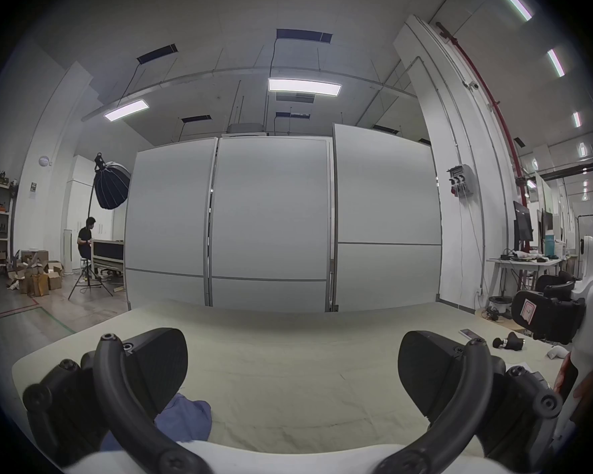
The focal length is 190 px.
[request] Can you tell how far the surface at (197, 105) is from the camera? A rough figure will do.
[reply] 16 ft
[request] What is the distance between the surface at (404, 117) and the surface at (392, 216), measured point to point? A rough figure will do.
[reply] 21 ft
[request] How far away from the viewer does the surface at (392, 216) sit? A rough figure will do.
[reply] 5 ft
